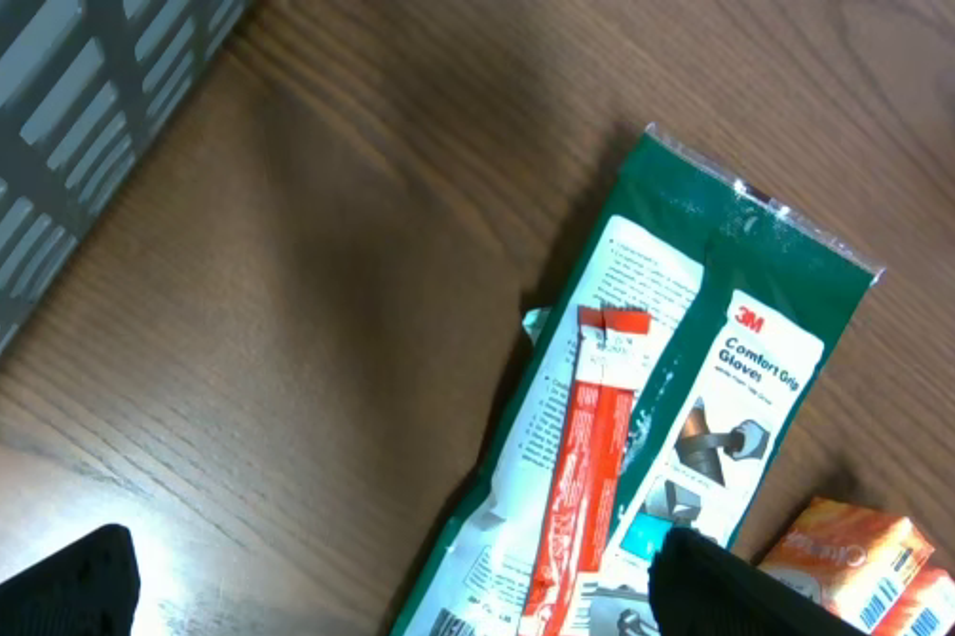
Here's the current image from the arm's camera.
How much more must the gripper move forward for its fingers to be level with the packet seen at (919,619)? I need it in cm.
Around 12.9 cm

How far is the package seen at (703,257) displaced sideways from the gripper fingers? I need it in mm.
141 mm to the right

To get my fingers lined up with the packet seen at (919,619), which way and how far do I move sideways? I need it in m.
0.247 m to the right

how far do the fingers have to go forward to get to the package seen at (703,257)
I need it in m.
Around 0.194 m

